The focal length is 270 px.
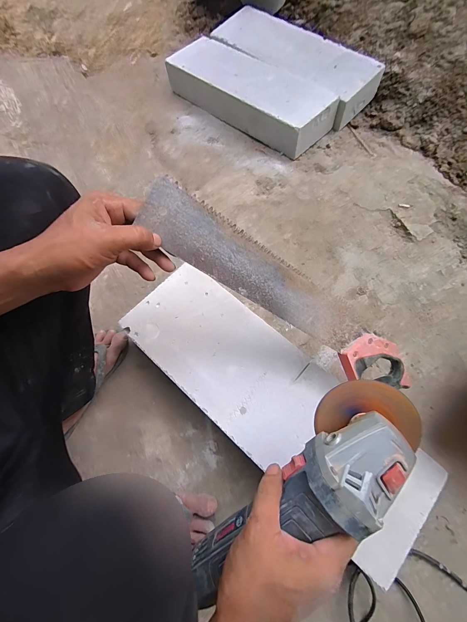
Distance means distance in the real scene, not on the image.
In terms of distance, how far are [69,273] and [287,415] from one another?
0.38 meters

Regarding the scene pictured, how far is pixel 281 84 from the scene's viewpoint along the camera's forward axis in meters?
0.83

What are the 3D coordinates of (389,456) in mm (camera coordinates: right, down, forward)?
(129, 120, 226)

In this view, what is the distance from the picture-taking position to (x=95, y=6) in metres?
1.19

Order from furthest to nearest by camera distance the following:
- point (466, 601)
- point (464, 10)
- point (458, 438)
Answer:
point (464, 10) → point (458, 438) → point (466, 601)

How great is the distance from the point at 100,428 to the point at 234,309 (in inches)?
14.37

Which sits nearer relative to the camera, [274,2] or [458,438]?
[458,438]

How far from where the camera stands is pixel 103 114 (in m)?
0.92

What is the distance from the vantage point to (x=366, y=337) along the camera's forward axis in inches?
17.30

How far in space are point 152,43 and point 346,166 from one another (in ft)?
3.28

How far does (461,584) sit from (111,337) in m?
0.77

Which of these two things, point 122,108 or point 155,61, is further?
point 155,61

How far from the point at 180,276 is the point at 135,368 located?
22.5 centimetres

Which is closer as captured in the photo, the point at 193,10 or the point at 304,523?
the point at 304,523

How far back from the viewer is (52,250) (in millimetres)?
244

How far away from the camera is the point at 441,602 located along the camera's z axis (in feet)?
1.44

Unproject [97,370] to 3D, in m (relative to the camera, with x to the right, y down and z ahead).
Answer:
(-0.271, 0.120, 0.545)

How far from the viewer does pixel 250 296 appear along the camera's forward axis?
356 millimetres

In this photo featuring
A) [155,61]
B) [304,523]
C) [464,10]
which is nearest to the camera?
[304,523]

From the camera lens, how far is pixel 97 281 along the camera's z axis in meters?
0.66

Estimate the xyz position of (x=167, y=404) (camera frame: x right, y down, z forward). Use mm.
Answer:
(-136, 194, 565)

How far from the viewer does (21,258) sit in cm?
24.0

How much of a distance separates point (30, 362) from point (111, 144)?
815mm
